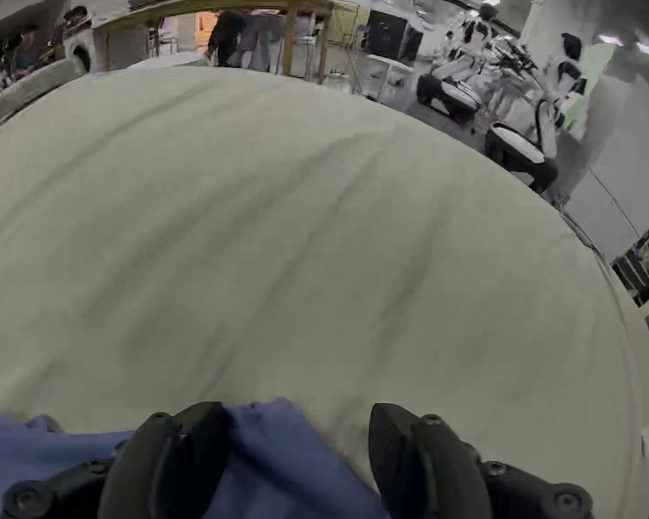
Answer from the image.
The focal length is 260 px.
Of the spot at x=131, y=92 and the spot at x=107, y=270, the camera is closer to the spot at x=107, y=270.
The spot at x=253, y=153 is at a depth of 196 mm.
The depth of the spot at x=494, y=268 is 180 mm.
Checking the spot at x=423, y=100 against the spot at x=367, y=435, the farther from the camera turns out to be the spot at x=423, y=100.
